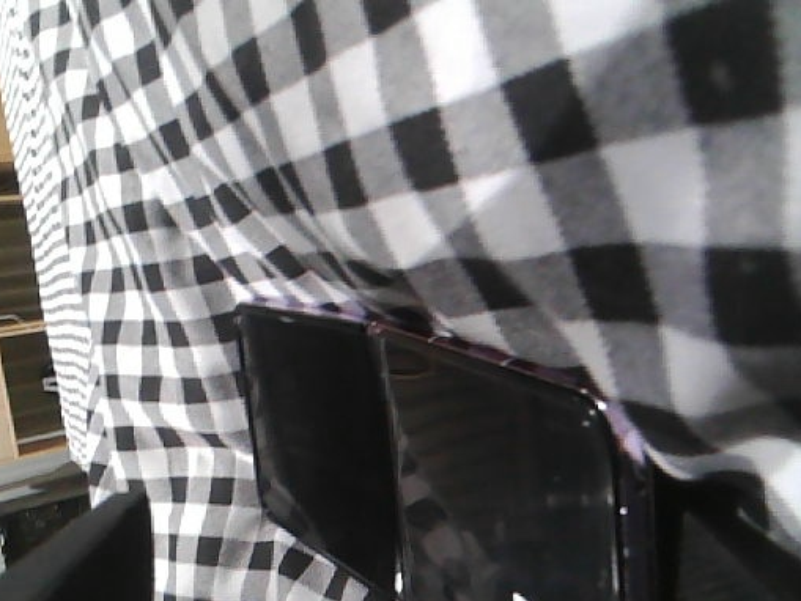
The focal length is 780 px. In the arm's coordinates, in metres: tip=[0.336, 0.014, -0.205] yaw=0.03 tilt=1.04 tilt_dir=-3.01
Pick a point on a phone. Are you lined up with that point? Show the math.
Phone: at (513, 551)
Where the gripper would land if lowered vertically: (523, 503)
Gap right in the picture ≈ 0.001 m
Gap up in the picture ≈ -0.009 m
Picture right, in the arm's axes = (cos(yaw), sin(yaw)) = (cos(0.03), sin(0.03)) = (1.000, 0.030)
Picture up, in the arm's axes = (-sin(yaw), cos(yaw)) = (-0.030, 1.000)
Move = gap right · picture right + gap up · picture up = 0.001 · (1.000, 0.030) + (-0.009) · (-0.030, 1.000) = (0.001, -0.009) m
Target = tip + move = (0.336, 0.014) + (0.001, -0.009) = (0.337, 0.005) m
Distance to move = √(0.001² + (-0.009)²) = 0.009 m
Lined up (within 0.02 m)? 0.009 < 0.02, so yes
